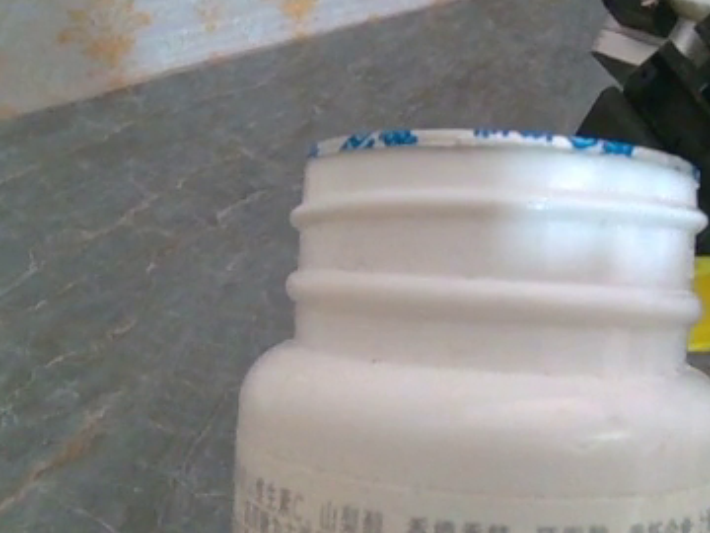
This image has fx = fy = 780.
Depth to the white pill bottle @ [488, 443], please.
about 54 mm
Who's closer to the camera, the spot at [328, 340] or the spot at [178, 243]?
the spot at [328, 340]
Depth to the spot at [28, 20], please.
about 488 mm
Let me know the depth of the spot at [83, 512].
about 301 mm
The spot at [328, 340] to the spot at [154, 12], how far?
about 514 mm
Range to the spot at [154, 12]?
about 532 mm
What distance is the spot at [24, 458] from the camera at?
about 318 mm
